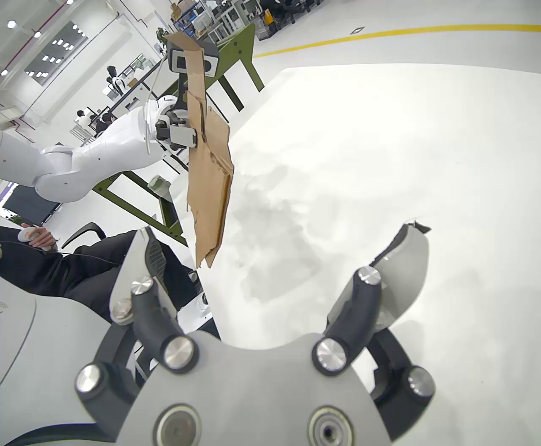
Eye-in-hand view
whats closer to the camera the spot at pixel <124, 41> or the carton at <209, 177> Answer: The carton at <209, 177>.
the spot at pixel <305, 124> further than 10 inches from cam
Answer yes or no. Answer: Yes.
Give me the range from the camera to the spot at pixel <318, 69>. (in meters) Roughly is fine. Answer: 0.56 meters.
